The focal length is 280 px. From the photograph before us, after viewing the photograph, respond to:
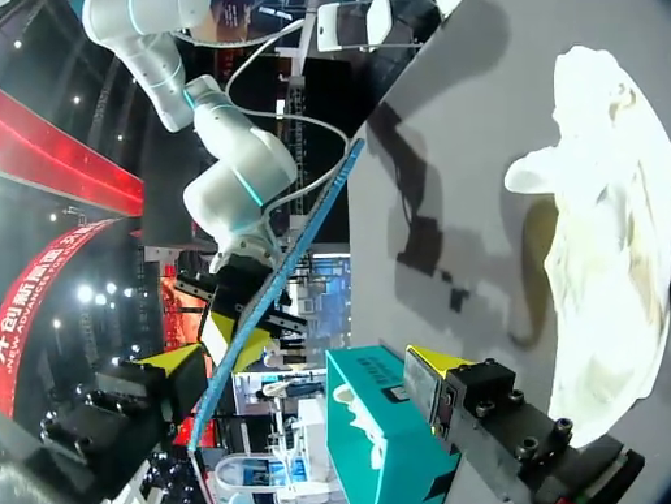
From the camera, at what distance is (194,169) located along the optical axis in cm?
215.9

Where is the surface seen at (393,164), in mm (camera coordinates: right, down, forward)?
(131, -194, 586)

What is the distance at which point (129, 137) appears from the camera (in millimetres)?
4203

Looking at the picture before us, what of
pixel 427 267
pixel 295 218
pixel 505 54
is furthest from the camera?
pixel 295 218

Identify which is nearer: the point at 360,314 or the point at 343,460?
the point at 343,460

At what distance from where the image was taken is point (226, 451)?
15.992ft

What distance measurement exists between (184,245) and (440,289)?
7.241ft

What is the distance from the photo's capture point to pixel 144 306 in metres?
5.067

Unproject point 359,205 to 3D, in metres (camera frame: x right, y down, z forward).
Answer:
(0.074, -0.142, 0.828)

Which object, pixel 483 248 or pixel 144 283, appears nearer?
pixel 483 248

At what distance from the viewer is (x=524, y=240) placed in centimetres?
25.7

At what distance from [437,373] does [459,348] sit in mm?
342

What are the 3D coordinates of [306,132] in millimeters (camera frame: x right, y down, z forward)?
(-259, -1106, 2369)

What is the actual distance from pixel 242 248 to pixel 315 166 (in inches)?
86.84

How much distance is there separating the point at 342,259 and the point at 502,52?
13.469 ft

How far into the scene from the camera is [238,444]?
4966 millimetres

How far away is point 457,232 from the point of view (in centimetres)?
38.5

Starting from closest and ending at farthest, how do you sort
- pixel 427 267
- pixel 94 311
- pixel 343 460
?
pixel 427 267 < pixel 343 460 < pixel 94 311

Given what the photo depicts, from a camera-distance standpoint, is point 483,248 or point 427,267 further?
point 427,267

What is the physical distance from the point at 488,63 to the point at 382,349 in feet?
2.026

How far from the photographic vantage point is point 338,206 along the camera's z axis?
7.909ft

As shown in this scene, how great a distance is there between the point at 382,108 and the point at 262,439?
6.742 m

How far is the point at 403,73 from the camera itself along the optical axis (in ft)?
1.585
